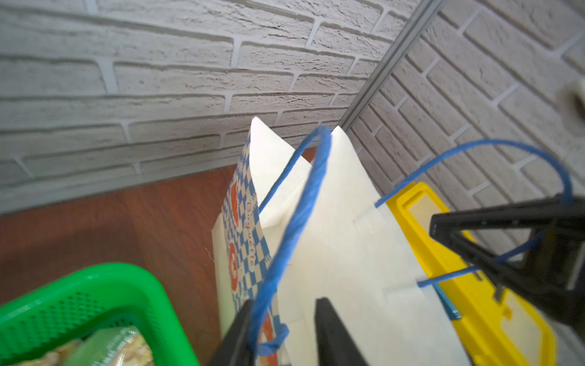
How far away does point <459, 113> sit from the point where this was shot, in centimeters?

45.7 centimeters.

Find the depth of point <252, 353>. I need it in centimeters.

6.5 centimeters.

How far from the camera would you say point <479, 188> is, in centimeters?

45.9 centimeters.

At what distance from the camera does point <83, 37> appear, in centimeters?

22.8 centimeters.

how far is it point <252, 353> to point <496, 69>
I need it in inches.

23.4 inches.

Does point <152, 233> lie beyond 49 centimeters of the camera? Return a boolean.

False

